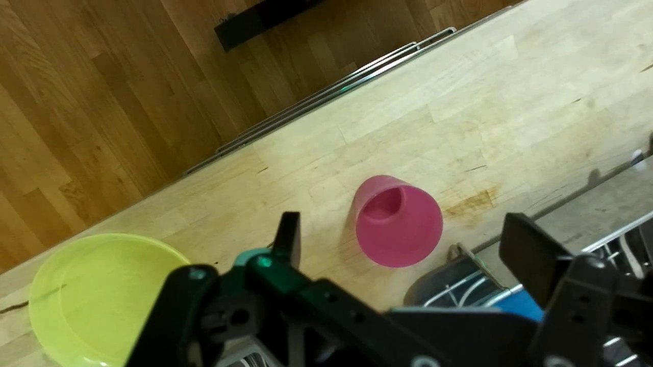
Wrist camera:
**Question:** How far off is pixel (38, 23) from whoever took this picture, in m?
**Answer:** 1.159 metres.

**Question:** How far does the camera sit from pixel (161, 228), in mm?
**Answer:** 395 millimetres.

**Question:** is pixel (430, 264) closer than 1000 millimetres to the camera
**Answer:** Yep.

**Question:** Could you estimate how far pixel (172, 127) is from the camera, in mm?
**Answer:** 1262 millimetres.

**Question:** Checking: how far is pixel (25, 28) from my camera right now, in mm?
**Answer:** 1162 millimetres.

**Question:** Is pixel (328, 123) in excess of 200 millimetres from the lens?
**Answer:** Yep.

